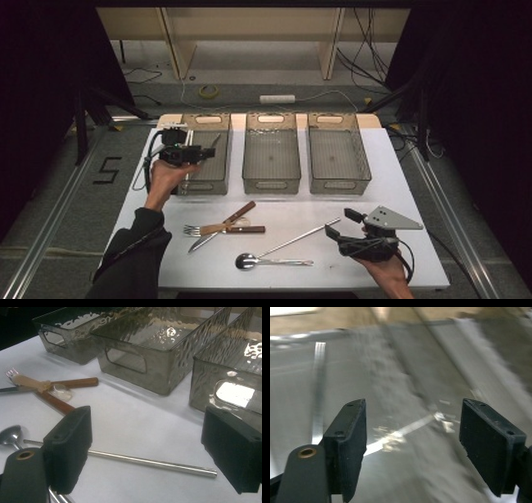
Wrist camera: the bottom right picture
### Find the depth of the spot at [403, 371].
approximately 182 mm

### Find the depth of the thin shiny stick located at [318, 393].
approximately 222 mm

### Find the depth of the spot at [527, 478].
approximately 67 mm

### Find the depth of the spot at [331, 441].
approximately 69 mm

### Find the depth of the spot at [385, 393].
approximately 229 mm

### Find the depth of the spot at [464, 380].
approximately 195 mm

